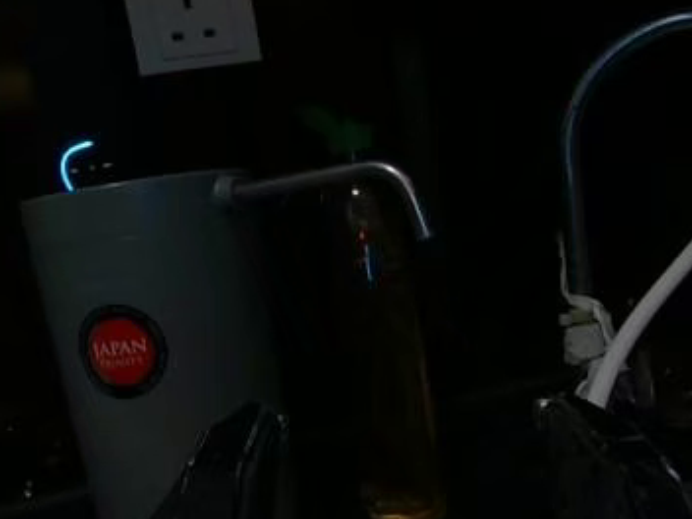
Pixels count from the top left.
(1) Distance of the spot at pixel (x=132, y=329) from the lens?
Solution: 37.9 cm
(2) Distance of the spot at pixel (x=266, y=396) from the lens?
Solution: 42.1 cm
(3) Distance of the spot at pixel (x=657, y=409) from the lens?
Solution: 58.9 cm
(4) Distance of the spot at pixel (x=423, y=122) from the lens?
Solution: 56.2 cm
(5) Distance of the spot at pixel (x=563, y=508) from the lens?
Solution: 9.9 cm
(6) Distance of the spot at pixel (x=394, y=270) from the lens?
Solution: 47.7 cm
